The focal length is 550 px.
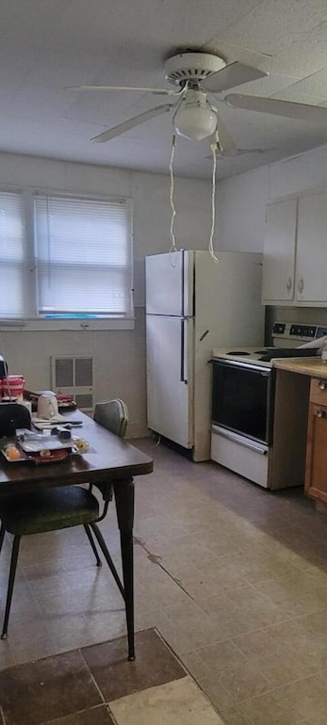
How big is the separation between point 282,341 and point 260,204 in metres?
1.27

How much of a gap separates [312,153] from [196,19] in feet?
6.86

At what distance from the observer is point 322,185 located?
400cm

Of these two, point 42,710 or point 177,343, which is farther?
point 177,343

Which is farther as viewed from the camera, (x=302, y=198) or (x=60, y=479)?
(x=302, y=198)

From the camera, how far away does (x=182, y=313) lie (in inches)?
166

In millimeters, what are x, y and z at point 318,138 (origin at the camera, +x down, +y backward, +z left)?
(-1563, -3881, -1101)

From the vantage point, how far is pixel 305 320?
4234 millimetres

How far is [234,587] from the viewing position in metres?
2.44

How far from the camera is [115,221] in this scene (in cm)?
492

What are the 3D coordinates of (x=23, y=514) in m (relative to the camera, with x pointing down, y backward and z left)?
(0.59, -2.11, 0.54)

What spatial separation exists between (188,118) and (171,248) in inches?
107

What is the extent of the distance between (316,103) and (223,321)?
1.66 metres

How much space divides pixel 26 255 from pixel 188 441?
2.01 m

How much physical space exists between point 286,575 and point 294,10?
2.43 m

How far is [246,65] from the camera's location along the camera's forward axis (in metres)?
2.18

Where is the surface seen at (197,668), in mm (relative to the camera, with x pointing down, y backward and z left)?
(1102, -1907, -124)

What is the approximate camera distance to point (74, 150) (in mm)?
4348

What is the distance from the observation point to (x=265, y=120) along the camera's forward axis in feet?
11.4

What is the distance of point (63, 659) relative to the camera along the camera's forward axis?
198 centimetres

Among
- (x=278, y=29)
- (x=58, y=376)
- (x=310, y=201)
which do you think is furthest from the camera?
(x=58, y=376)

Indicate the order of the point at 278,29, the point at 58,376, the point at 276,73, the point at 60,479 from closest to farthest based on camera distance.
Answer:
the point at 60,479, the point at 278,29, the point at 276,73, the point at 58,376

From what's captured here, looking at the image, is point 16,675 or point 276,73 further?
point 276,73
